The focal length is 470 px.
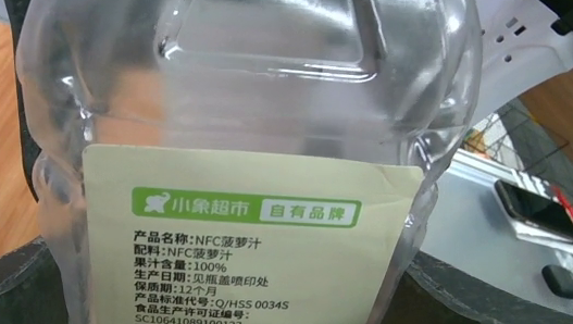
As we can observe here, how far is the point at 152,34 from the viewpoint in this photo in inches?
2.94

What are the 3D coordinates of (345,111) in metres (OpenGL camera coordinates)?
(0.010, 0.009, -0.082)

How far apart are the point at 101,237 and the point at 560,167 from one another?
128.59 inches

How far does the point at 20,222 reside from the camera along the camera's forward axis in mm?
415

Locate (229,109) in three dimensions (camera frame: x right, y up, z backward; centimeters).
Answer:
(-1.0, 0.9, -7.8)

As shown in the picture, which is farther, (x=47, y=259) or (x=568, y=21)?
(x=568, y=21)

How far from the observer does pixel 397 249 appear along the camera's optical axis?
0.309 feet

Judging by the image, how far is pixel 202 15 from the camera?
0.076m

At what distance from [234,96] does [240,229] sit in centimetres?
2.4

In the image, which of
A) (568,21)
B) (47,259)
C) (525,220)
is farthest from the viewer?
(525,220)

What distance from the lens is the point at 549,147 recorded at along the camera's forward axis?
2966 millimetres

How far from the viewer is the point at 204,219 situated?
8.3 centimetres

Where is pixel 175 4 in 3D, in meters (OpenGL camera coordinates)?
(-0.018, 0.026, -0.075)

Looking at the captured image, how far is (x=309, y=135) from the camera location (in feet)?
0.269

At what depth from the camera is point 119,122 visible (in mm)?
76

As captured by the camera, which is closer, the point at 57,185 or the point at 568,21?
the point at 57,185

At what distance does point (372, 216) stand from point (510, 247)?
2.449 ft

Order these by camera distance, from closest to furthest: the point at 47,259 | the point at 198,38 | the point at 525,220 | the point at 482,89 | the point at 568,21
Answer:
1. the point at 198,38
2. the point at 47,259
3. the point at 568,21
4. the point at 482,89
5. the point at 525,220

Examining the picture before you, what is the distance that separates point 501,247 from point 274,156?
0.748 m

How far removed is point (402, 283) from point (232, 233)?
0.146ft

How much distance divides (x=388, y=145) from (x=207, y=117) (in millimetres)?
33

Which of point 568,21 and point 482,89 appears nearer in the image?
point 568,21

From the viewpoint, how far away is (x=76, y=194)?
0.263 ft
